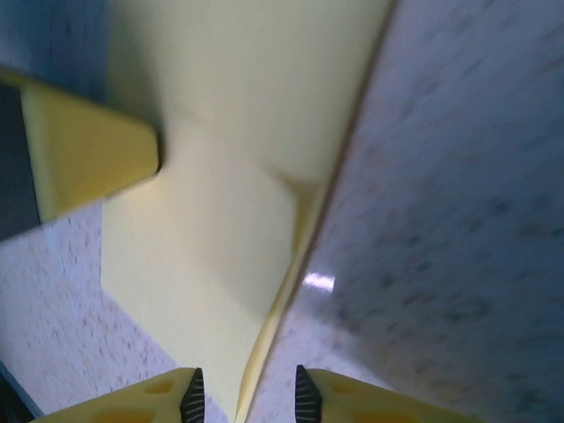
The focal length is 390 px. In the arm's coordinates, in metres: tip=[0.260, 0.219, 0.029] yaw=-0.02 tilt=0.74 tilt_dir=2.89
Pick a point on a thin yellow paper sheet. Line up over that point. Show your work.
Thin yellow paper sheet: at (248, 81)
Going straight down, the gripper lands at: (304, 346)
Error right in the image ~ -0.018 m
Error up in the image ~ 0.070 m
Image right, in the arm's axes = (cos(yaw), sin(yaw)) = (cos(-0.02), sin(-0.02)) = (1.000, -0.020)
Image up, in the arm's axes = (-sin(yaw), cos(yaw)) = (0.020, 1.000)
Move = error right * image right + error up * image up = -0.018 * (1.000, -0.020) + 0.070 * (0.020, 1.000) = (-0.017, 0.070) m
New position = tip + move = (0.260, 0.219) + (-0.017, 0.070) = (0.243, 0.289) m
Length of the move = sqrt((-0.017)**2 + 0.070**2) = 0.072 m
Lined up to begin with (within 0.02 m)? 0.072 >= 0.02, so no
